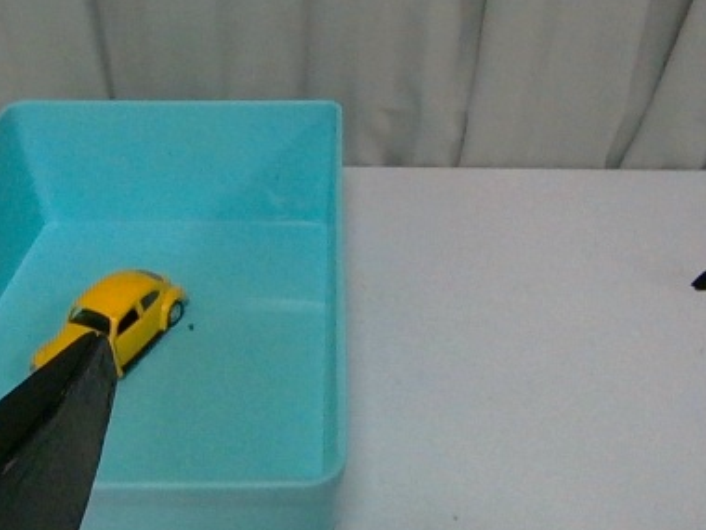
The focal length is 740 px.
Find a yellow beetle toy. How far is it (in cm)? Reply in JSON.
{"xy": [121, 313], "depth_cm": 41.3}
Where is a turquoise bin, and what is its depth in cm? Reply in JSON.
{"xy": [298, 172], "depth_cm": 55.7}
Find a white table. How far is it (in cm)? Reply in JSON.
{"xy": [576, 356], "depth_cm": 46.1}
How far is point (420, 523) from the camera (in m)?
0.362
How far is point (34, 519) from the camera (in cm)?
8.0
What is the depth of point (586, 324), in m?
0.493
